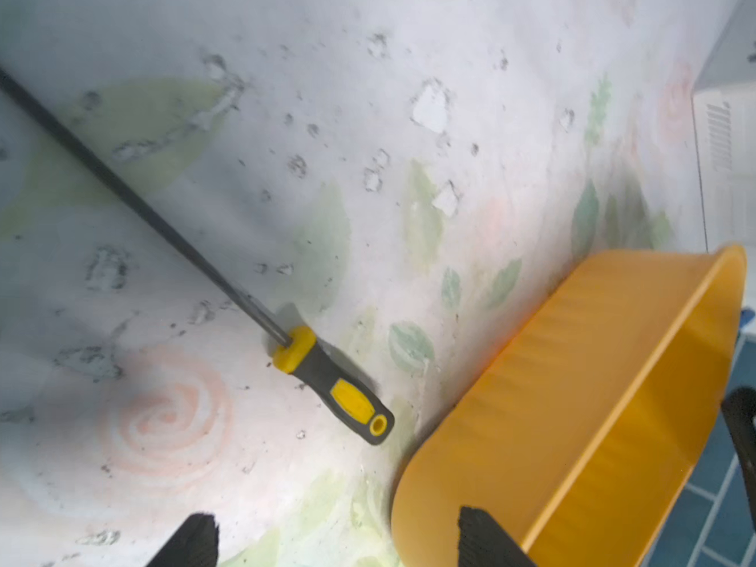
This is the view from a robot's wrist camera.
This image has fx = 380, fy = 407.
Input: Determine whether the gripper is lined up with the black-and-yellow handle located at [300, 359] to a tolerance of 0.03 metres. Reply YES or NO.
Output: YES.
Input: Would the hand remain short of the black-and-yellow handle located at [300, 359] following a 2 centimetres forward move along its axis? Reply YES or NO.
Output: YES.
